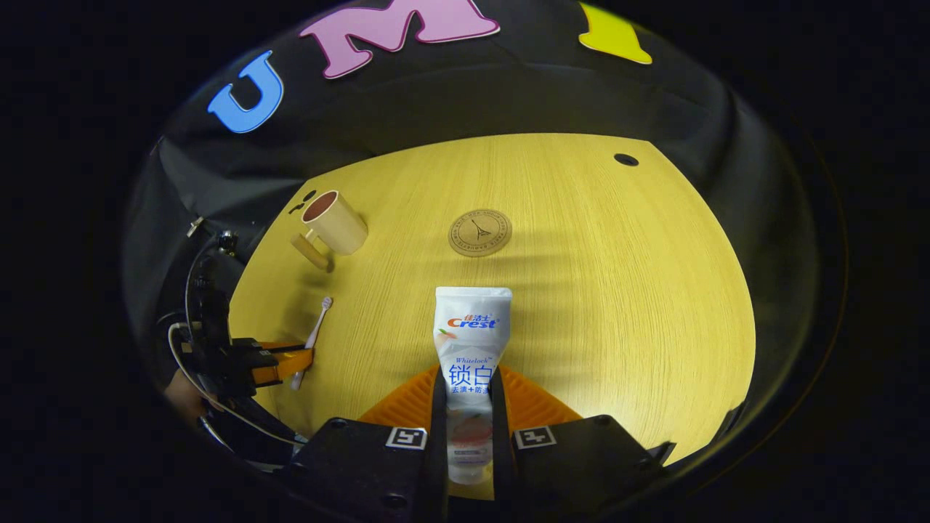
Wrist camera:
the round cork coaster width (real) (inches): 3.7
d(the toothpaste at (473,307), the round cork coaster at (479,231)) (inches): 8.9
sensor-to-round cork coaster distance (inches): 13.7
